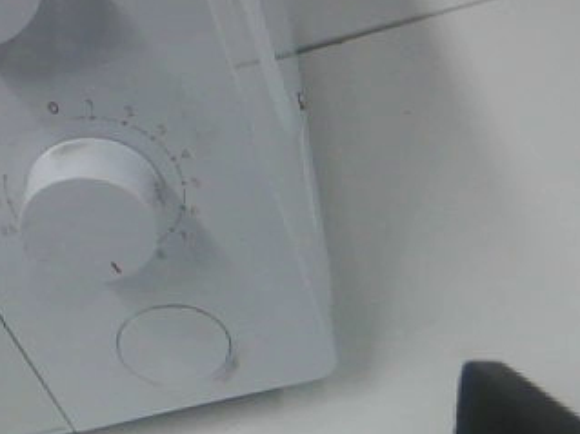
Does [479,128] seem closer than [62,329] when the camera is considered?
No

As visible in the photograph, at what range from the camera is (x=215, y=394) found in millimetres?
292

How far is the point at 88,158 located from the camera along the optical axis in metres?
0.22

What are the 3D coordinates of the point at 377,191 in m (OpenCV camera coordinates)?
(0.036, -0.011, 0.384)

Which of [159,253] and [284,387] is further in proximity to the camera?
[284,387]

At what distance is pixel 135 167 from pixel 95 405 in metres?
0.10

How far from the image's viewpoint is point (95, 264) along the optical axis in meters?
0.23

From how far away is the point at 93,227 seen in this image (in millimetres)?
228

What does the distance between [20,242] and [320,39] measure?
287 mm

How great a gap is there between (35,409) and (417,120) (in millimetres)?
219

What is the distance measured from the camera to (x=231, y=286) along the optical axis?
0.865ft

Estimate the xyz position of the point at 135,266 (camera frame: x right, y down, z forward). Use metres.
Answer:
(-0.041, 0.013, 0.237)

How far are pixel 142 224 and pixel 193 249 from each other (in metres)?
0.03

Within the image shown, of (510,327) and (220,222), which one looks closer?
(220,222)

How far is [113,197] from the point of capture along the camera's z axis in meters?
0.22

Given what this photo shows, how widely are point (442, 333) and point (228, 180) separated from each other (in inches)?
4.39

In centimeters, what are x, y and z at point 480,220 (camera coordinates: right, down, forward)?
(7.2, 0.1, 35.7)

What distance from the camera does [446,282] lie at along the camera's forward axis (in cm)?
33.4

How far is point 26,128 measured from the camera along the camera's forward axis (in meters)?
0.23

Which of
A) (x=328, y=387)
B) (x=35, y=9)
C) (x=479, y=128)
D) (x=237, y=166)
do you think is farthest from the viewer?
(x=479, y=128)

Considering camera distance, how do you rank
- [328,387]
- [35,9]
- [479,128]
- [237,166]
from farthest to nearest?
1. [479,128]
2. [328,387]
3. [237,166]
4. [35,9]

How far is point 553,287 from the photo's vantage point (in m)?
0.32

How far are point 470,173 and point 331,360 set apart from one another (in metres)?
0.13
